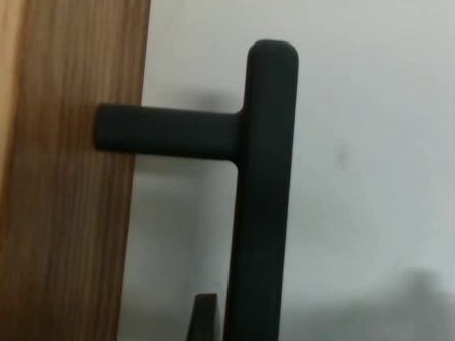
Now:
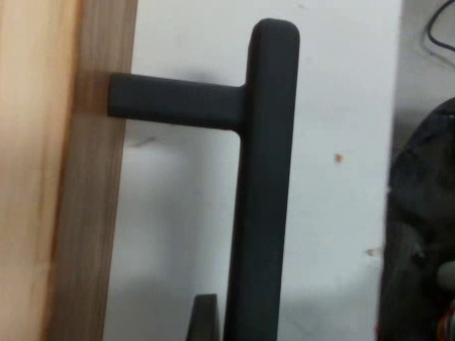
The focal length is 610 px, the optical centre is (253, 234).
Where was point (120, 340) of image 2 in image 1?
out of view
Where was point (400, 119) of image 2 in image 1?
out of view
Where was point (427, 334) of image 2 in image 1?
out of view
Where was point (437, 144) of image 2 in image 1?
out of view
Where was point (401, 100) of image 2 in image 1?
out of view
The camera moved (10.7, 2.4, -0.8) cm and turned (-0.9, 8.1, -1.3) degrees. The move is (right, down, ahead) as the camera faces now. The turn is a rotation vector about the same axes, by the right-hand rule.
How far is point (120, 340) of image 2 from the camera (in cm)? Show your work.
Match in image 1: out of view, so can't triangulate
Depth ~ 23.2 cm
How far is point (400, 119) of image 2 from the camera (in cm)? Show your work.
Match in image 1: out of view, so can't triangulate
Depth ~ 83.3 cm
